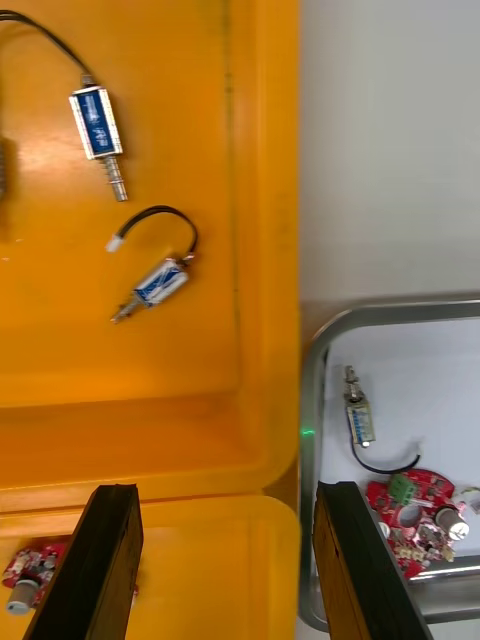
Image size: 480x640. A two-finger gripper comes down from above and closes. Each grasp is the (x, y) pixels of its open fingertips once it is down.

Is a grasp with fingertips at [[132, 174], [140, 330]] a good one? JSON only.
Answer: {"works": true}

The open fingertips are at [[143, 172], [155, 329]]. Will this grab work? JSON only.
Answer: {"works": true}

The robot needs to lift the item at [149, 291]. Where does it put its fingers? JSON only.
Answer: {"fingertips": [[140, 329], [164, 172]]}

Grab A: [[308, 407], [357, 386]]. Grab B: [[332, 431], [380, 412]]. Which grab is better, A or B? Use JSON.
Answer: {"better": "B", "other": "slips"}

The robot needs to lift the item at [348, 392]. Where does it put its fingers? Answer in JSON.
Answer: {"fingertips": [[326, 409], [379, 399]]}

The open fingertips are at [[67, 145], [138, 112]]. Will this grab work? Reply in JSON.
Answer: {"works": true}

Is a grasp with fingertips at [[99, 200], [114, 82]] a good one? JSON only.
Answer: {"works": false, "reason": "slips"}

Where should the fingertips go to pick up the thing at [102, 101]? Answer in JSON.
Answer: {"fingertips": [[70, 158], [146, 142]]}

